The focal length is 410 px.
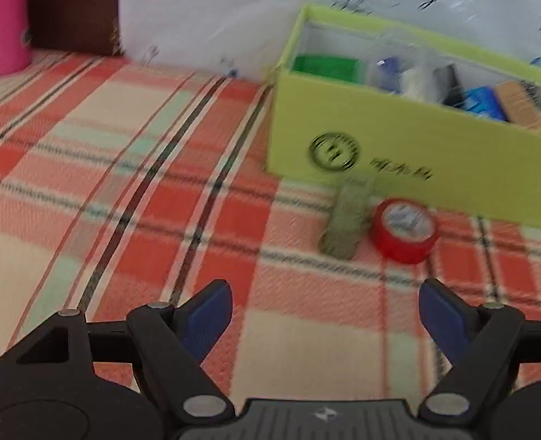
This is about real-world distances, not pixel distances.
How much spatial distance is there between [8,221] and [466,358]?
0.922ft

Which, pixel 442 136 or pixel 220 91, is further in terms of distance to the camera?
pixel 220 91

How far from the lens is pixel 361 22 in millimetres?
354

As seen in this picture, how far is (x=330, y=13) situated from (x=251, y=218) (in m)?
0.22

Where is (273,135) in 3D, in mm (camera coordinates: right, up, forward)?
(2, 58, 281)

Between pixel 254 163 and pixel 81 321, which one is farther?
pixel 254 163

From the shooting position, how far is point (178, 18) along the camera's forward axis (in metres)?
0.39

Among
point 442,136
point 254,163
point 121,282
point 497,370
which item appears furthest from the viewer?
point 254,163

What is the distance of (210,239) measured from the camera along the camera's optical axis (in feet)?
0.86

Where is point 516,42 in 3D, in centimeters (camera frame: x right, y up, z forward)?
(24.9, 18.0, 33.7)

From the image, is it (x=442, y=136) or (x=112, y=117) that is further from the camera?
(x=112, y=117)

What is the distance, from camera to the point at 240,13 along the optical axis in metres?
0.38

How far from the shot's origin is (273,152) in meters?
0.29

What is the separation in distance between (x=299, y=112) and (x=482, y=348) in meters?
0.21

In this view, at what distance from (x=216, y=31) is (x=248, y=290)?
28.7 centimetres

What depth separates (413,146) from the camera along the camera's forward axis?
0.871ft

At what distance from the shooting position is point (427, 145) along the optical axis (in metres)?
0.26

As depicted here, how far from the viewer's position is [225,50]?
0.41m

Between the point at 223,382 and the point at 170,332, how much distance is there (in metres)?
0.12

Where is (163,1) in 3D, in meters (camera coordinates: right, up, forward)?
(-0.119, 0.223, 0.379)

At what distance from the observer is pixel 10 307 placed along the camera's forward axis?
0.20 metres

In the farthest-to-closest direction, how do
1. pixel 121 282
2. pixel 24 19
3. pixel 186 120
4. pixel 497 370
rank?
1. pixel 24 19
2. pixel 186 120
3. pixel 121 282
4. pixel 497 370

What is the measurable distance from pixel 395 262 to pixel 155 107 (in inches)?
9.65
